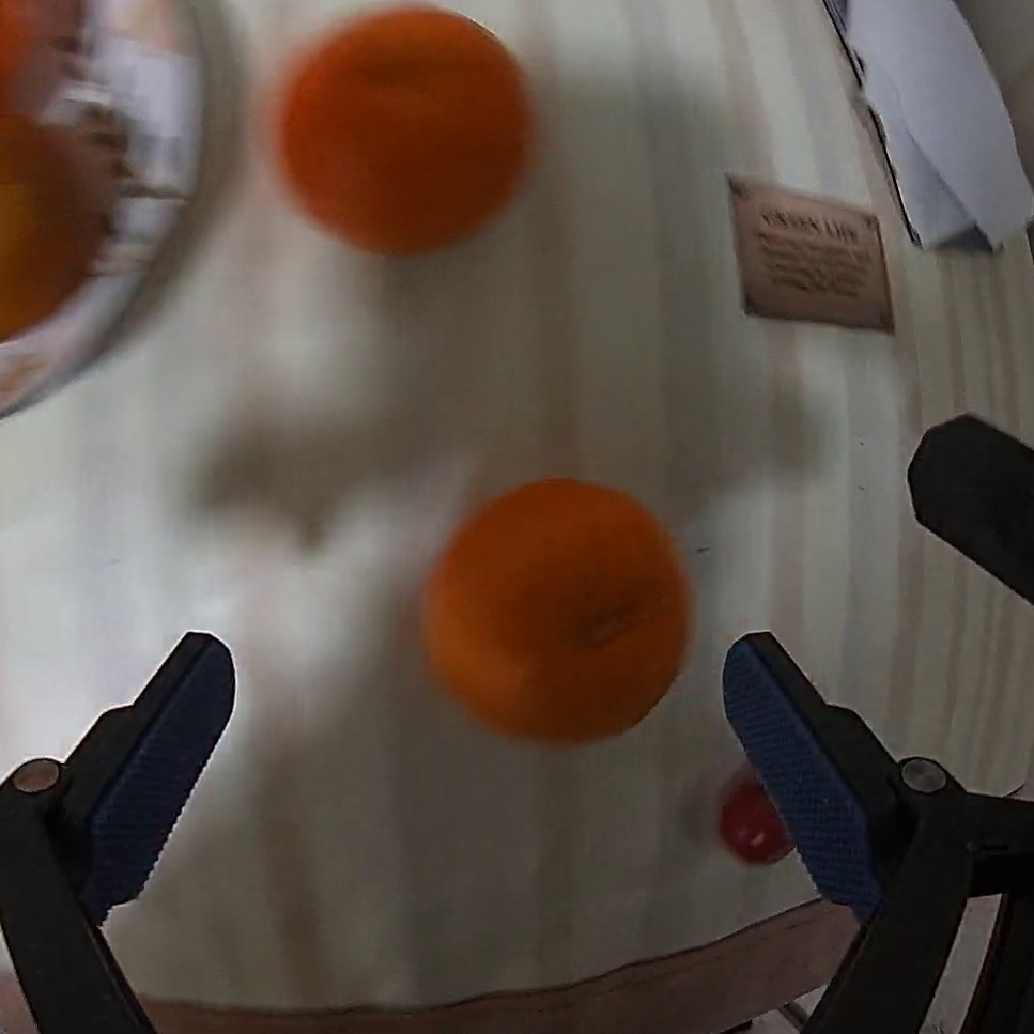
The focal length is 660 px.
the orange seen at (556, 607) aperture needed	58 mm
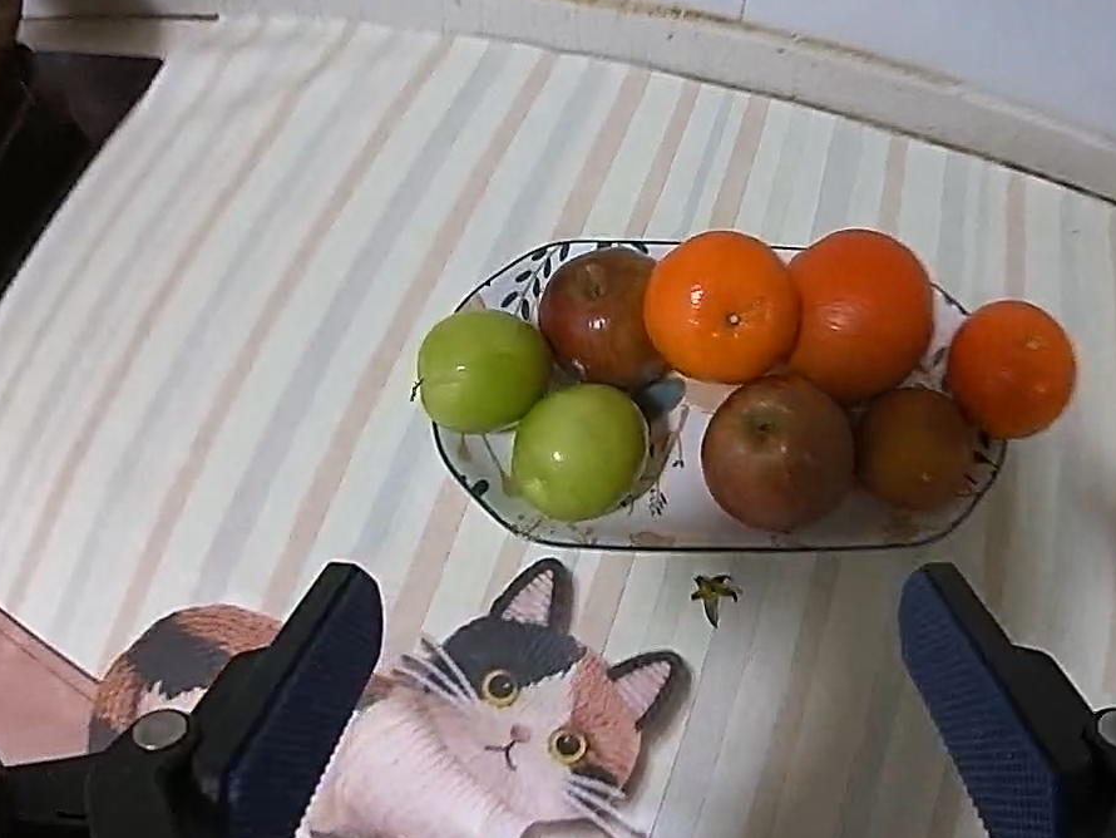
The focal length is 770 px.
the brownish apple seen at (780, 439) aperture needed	63 mm
